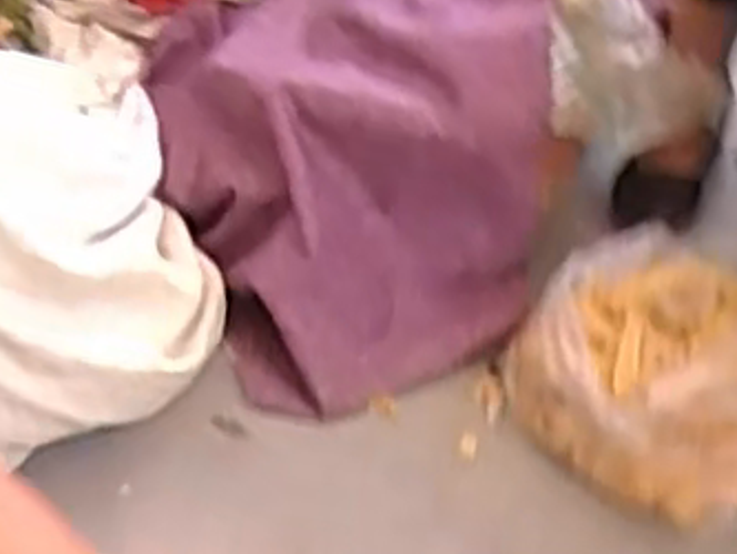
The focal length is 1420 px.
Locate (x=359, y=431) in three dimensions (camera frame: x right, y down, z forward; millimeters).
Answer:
(-7, 130, 1201)

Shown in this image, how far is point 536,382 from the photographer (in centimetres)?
119.0

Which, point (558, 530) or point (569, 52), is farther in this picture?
point (569, 52)

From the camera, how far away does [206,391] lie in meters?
1.231

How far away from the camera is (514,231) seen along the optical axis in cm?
128.7

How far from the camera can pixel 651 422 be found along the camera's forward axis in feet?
3.583

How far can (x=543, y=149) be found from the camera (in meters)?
1.277

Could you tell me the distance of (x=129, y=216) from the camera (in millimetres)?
1232

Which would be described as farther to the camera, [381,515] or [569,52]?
[569,52]

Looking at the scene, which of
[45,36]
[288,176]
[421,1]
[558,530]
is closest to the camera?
[558,530]

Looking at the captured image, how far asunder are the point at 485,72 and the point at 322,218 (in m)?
0.216

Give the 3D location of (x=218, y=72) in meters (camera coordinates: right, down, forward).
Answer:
(-0.141, -0.192, 1.340)

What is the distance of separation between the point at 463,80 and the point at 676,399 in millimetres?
366

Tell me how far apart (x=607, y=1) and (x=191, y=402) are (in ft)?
1.759

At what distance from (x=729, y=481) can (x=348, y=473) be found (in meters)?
0.306

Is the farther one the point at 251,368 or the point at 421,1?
the point at 421,1

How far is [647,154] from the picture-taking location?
1407 mm

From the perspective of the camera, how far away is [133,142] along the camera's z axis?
137.7 cm

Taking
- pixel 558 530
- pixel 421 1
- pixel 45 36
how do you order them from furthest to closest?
pixel 45 36, pixel 421 1, pixel 558 530

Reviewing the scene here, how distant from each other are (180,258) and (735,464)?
506mm

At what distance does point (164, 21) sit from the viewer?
1644mm

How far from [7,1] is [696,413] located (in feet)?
3.148

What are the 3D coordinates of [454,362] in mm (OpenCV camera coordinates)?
(75, 74, 1241)
